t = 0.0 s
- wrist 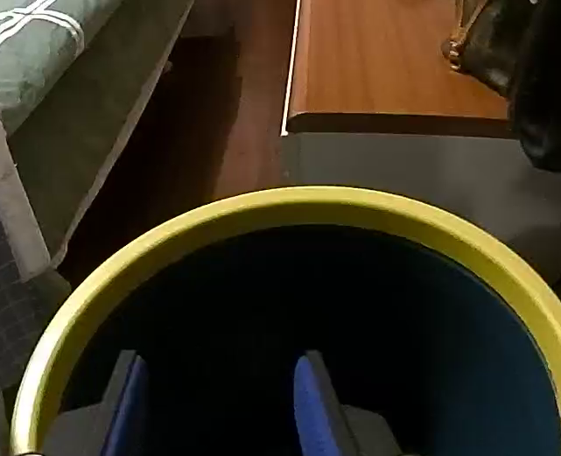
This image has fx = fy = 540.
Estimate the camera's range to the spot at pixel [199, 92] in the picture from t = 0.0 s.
1836 millimeters.
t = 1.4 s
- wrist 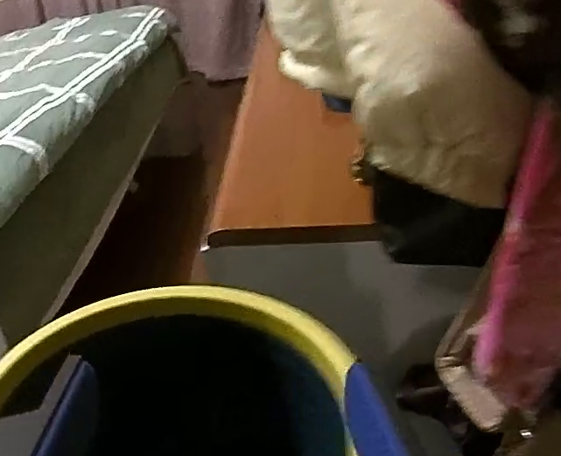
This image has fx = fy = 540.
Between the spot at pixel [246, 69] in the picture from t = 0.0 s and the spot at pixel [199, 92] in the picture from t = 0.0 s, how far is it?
215 millimeters.
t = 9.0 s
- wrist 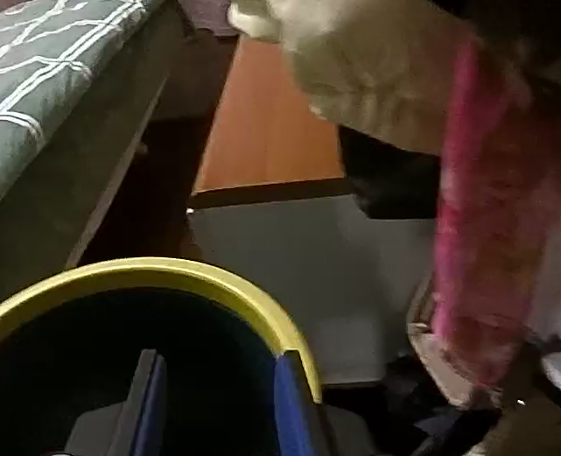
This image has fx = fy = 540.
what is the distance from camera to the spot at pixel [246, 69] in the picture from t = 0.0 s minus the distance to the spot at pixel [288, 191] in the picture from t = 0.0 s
1663 millimeters.
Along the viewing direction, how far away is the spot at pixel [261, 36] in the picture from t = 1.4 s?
1459 millimeters.
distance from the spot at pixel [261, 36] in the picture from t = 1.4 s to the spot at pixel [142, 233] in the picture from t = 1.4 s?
808 millimeters.
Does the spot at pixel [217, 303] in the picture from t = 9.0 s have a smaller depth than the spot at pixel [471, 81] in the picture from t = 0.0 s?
Yes.
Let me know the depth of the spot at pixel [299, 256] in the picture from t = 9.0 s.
652 millimeters.
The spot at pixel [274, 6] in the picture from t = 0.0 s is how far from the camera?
2273 millimeters.
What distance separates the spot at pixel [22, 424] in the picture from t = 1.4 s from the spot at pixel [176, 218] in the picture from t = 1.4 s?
1869 millimeters.
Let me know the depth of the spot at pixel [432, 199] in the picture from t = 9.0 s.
383 millimeters.
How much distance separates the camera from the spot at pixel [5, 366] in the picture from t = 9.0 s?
309 millimeters.
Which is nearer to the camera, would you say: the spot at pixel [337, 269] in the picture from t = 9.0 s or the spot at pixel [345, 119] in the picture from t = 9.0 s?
The spot at pixel [345, 119] in the picture from t = 9.0 s.
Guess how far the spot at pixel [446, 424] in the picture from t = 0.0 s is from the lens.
284 millimeters.
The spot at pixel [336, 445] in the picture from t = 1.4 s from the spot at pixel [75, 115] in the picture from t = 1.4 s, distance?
1069 millimeters.
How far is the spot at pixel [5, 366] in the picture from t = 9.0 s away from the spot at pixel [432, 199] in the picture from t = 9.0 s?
318 millimeters.
